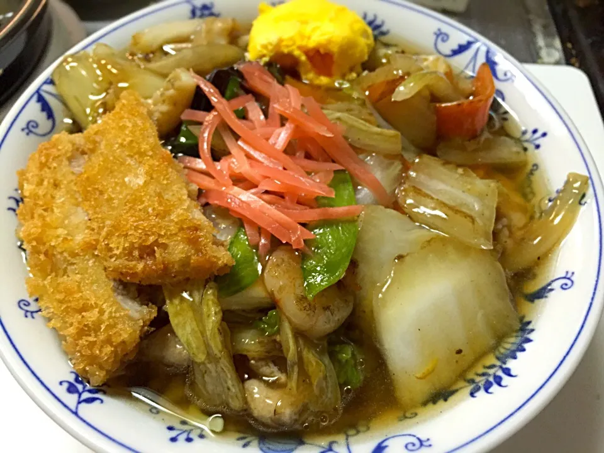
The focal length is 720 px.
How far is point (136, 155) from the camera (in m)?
0.25
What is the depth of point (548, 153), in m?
0.28
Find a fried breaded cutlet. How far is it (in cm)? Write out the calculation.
Pixel: (108, 236)
Endpoints: (98, 384), (123, 95)
Apparent size = √((123 − 98)² + (384 − 95)²) = 290 px
Actual size ≈ 9.5 cm
Distance = focal length × actual size / apparent size = 720 × 9.5 / 290 = 23.6 cm
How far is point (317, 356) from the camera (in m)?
0.24
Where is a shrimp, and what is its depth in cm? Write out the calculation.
Pixel: (297, 299)
Endpoints: (268, 262), (337, 327)
Apparent size = √((337 − 268)² + (327 − 262)²) = 95 px
Actual size ≈ 3.1 cm
Distance = focal length × actual size / apparent size = 720 × 3.1 / 95 = 23.5 cm
